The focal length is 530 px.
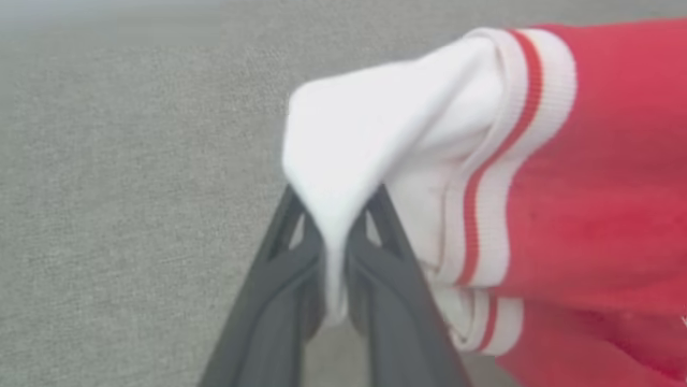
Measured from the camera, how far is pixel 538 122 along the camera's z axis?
10.0cm

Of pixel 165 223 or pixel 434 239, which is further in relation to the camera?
pixel 165 223

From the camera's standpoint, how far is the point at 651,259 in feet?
0.399

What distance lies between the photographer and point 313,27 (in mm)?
385

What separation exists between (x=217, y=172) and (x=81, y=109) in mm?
106

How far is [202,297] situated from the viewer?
0.264 meters

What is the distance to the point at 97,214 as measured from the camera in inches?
11.33

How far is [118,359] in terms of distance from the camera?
0.248m

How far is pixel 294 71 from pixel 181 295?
16.6 cm

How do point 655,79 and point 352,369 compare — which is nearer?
point 655,79

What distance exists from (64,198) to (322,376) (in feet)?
0.565

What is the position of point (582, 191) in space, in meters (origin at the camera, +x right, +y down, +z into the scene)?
(0.052, 0.000, 0.113)

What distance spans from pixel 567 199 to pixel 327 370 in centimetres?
16.6

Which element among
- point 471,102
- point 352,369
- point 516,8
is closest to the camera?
point 471,102

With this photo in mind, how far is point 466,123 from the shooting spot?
9.8 cm

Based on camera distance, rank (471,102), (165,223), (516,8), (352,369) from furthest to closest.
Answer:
(516,8) → (165,223) → (352,369) → (471,102)

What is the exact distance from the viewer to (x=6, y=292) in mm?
263

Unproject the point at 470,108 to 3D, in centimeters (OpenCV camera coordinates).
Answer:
(2.4, -1.6, 9.7)

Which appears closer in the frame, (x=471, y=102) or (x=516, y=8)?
(x=471, y=102)

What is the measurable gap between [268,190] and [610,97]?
22.0 centimetres

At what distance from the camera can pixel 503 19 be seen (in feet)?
1.294

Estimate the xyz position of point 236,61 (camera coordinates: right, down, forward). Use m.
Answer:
(-0.075, -0.092, 0.359)
